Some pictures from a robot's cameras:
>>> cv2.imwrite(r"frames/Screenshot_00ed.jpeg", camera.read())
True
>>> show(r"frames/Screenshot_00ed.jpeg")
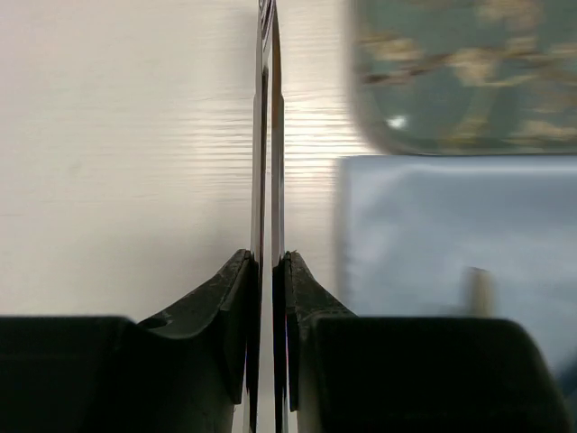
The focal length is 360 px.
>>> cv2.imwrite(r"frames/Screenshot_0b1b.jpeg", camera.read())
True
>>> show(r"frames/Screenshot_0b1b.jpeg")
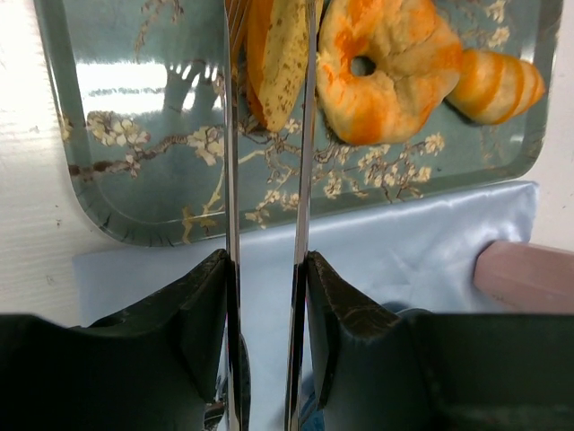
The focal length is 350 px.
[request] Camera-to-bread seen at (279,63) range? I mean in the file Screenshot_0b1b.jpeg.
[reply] around 7.9in
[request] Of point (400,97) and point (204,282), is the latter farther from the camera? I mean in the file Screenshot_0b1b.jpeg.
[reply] no
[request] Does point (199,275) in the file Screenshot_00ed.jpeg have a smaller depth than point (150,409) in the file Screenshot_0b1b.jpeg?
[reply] no
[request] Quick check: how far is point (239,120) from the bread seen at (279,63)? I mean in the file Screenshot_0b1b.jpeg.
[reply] around 1.8in
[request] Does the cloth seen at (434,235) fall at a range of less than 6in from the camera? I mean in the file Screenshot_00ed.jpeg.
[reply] no
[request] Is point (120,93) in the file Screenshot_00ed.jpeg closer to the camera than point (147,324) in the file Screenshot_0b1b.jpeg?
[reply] no
